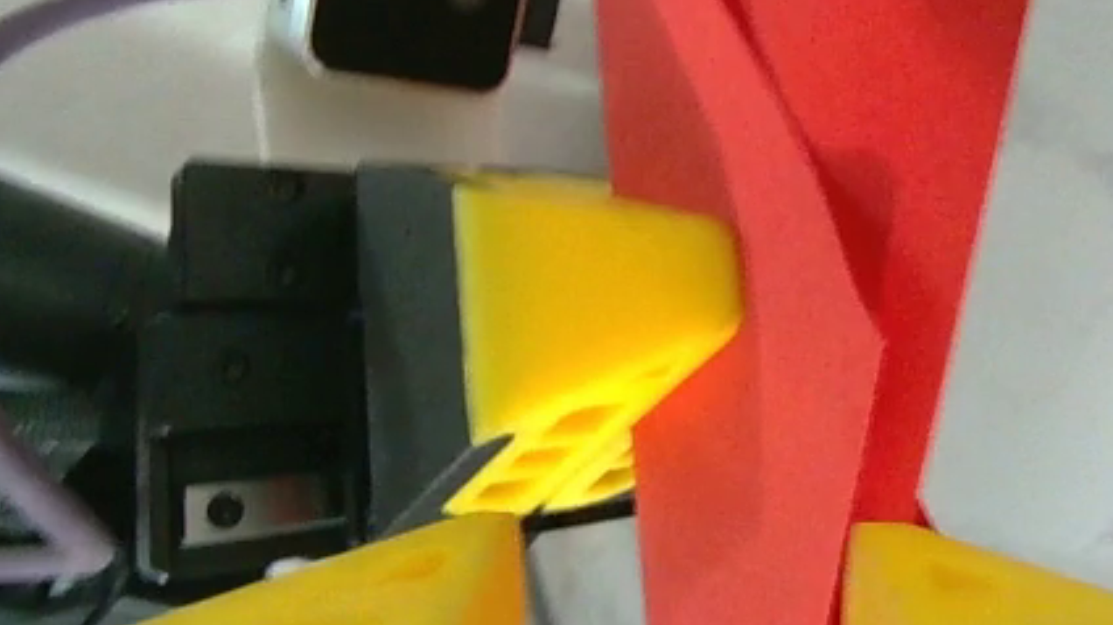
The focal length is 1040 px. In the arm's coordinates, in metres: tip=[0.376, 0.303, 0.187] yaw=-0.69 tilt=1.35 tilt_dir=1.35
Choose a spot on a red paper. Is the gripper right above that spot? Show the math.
Red paper: pixel (749, 452)
Where the gripper would land: right of the image
Gap right in the image ≈ -0.021 m
Gap up in the image ≈ 0.021 m
Image right, in the arm's axes = (cos(yaw), sin(yaw)) = (cos(-0.69), sin(-0.69)) = (0.771, -0.637)
Image up, in the arm's axes = (-sin(yaw), cos(yaw)) = (0.637, 0.771)
Move = gap right × image right + gap up × image up = -0.021 × (0.771, -0.637) + 0.021 × (0.637, 0.771) = (-0.003, 0.030) m
Target = tip + move = (0.376, 0.303) + (-0.003, 0.030) = (0.373, 0.333) m
Distance to move = √((-0.003)² + 0.030²) = 0.030 m
Lined up (within 0.02 m)? 0.030 ≥ 0.02, so no
